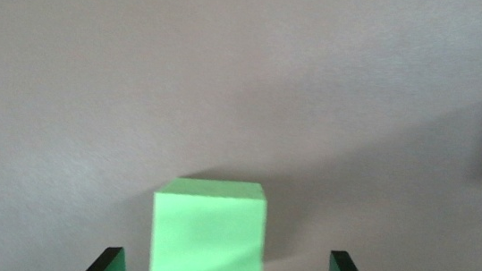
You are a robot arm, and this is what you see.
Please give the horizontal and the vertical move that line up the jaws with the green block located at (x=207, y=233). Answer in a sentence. The in-plane displacement between the gripper axis and the green block located at (x=207, y=233) amounts to 12 mm to the left and 8 mm up.
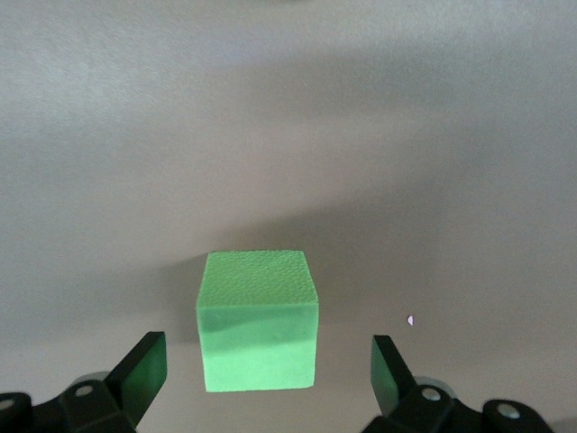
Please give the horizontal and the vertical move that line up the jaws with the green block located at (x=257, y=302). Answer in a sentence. The in-plane displacement between the gripper axis and the green block located at (x=257, y=302) amounts to 7 mm to the left and 20 mm up.
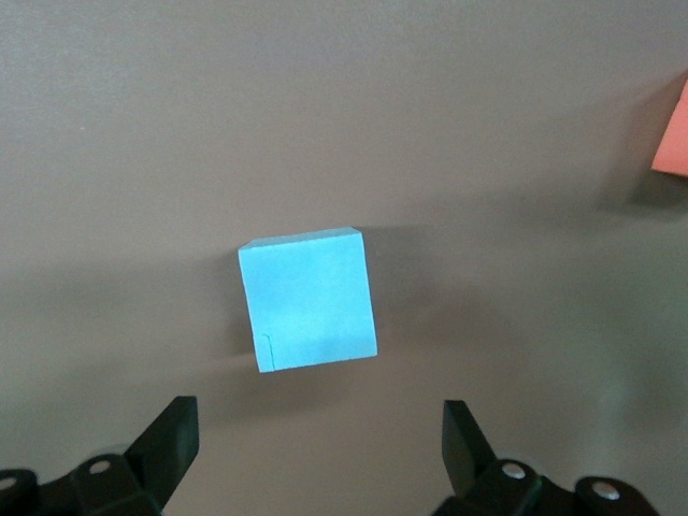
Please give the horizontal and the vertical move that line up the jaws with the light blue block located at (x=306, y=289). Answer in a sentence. The in-plane displacement between the gripper axis and the light blue block located at (x=306, y=289) amounts to 8 mm to the left and 47 mm up.
